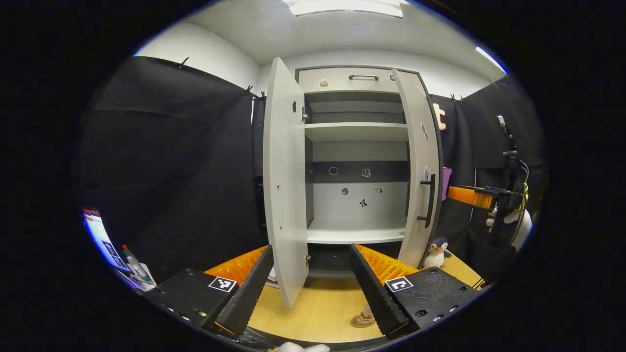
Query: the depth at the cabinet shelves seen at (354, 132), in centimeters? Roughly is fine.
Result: 55cm
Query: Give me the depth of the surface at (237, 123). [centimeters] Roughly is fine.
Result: 89cm
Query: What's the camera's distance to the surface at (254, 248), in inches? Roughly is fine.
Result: 40in
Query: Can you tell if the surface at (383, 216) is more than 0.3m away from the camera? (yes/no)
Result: yes
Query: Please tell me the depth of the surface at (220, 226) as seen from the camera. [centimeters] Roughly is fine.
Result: 77cm
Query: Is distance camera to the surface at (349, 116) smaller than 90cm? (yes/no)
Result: yes
